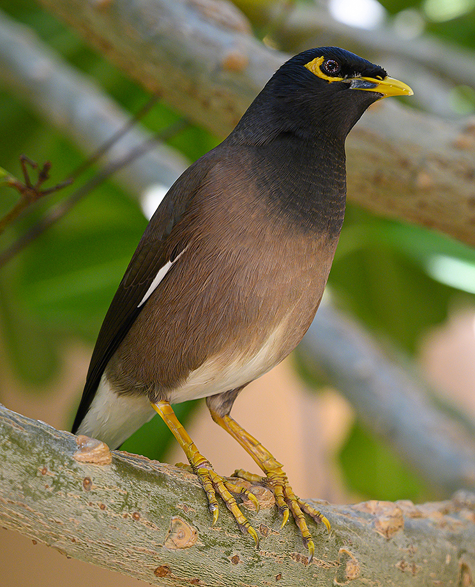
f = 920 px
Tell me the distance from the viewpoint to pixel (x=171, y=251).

386 mm

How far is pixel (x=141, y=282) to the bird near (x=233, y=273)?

49 mm

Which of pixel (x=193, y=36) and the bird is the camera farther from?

pixel (x=193, y=36)

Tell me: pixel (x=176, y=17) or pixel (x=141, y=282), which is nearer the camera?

pixel (x=141, y=282)

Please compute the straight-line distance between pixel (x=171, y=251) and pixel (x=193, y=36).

143 mm

